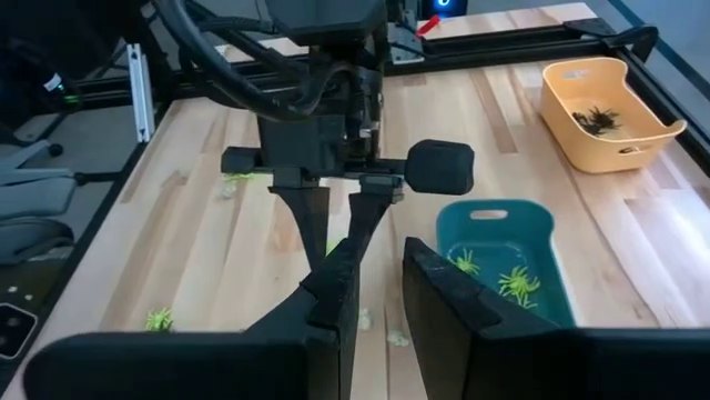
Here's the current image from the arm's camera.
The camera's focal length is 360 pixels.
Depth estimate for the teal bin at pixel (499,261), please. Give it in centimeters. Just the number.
35.1
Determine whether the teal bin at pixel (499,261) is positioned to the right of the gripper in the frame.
Yes.
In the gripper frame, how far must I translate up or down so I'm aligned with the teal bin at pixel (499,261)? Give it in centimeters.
down by 12.7
